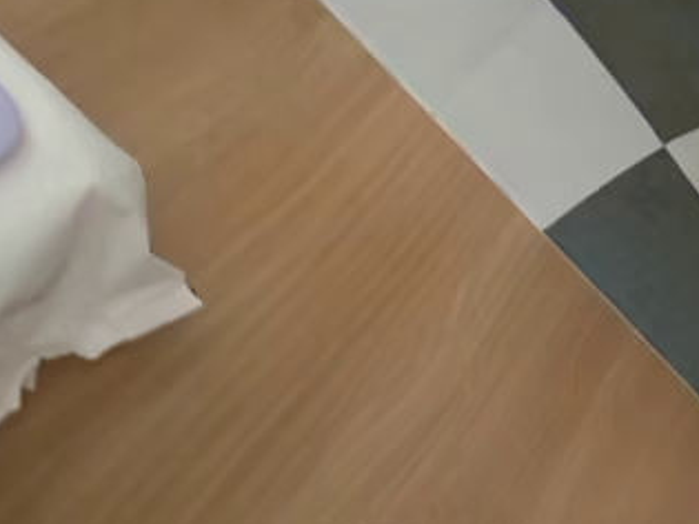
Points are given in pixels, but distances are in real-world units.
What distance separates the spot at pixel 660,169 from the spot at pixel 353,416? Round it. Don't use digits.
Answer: sixteen centimetres
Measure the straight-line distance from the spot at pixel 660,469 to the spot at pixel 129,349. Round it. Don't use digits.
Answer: twenty-five centimetres
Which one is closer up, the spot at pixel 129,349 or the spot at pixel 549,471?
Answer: the spot at pixel 129,349
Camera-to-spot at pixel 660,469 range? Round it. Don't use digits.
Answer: thirty-nine centimetres
